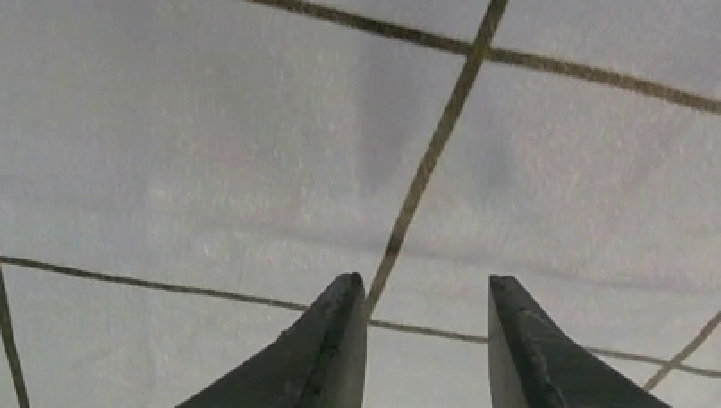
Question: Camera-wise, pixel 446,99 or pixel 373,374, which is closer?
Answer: Of pixel 446,99 and pixel 373,374, the shallower in depth is pixel 446,99.

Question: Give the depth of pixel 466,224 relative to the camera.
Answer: The distance between the lens and pixel 466,224 is 15.8 centimeters.

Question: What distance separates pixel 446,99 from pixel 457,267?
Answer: The actual distance between pixel 446,99 and pixel 457,267 is close to 4.9 centimeters.

